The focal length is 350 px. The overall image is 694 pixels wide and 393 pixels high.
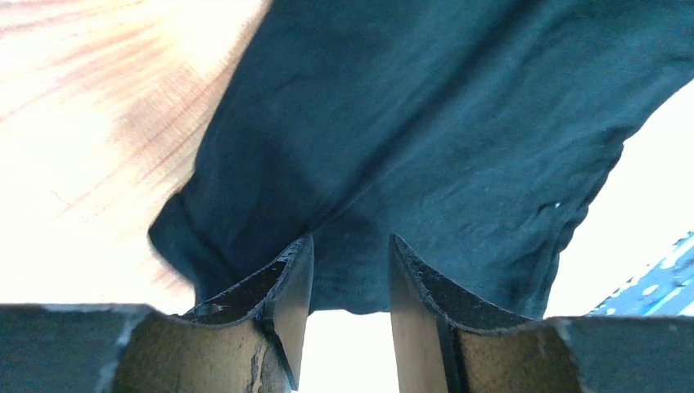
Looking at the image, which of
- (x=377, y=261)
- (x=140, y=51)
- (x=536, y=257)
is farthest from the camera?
(x=536, y=257)

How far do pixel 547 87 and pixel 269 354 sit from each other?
0.152m

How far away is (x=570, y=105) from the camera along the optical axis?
0.517 feet

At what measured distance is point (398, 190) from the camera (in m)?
0.153

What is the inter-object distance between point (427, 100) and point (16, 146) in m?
0.135

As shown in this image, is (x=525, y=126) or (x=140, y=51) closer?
(x=140, y=51)

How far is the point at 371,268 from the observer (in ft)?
0.556

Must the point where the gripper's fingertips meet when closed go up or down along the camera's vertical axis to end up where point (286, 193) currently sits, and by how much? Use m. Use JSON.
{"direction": "up", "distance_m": 0.020}

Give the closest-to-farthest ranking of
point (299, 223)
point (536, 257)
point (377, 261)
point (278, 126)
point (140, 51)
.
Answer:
1. point (140, 51)
2. point (278, 126)
3. point (299, 223)
4. point (377, 261)
5. point (536, 257)

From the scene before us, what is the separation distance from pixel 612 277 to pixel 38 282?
0.344 m

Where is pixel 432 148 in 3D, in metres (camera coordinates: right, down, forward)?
(0.033, -0.022, 0.149)

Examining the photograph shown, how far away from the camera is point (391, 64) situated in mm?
125

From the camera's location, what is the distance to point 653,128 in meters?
0.201

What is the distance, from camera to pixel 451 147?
151 mm

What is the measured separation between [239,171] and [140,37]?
50mm

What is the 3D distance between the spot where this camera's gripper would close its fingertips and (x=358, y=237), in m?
0.011

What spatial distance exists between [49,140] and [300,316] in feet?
0.305

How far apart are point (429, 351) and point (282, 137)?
8.8 centimetres

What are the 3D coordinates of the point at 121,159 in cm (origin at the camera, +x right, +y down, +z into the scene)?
(-7.6, -1.3, 11.5)

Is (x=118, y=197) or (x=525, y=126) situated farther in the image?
(x=525, y=126)

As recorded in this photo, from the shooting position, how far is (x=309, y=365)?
0.195 m

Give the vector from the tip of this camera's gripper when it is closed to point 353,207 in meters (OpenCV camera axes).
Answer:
(0.001, -0.014, 0.002)

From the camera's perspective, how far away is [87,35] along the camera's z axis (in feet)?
0.320

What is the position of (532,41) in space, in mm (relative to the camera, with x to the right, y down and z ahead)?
(71, -63, 139)

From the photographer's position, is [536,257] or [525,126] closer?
[525,126]

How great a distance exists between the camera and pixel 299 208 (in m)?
0.143

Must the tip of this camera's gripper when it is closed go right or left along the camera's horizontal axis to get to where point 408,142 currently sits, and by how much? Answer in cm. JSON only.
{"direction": "right", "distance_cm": 2.3}
